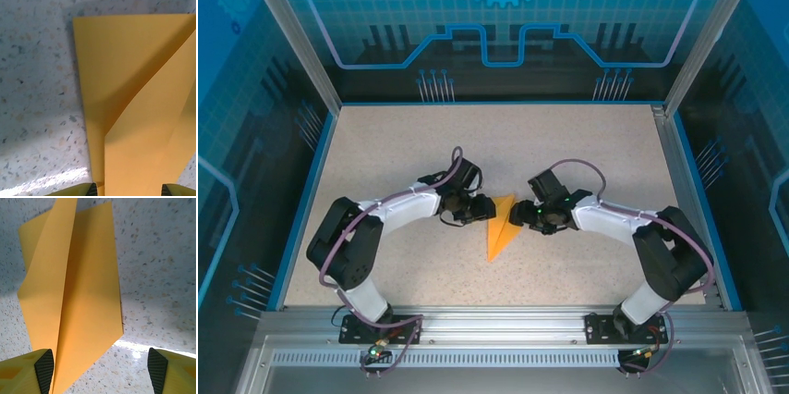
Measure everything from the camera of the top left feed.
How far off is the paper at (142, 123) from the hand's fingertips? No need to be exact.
4 cm

